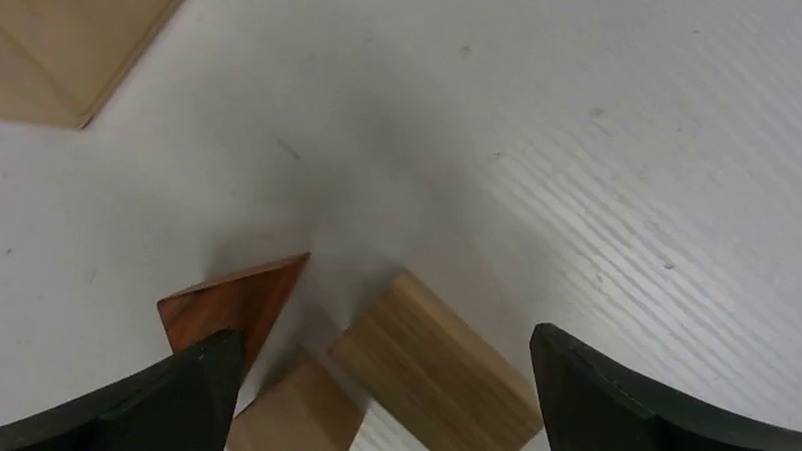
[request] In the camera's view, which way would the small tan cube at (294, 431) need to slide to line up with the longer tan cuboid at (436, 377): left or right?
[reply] Right
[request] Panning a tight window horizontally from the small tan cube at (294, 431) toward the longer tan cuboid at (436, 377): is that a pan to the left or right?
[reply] Right
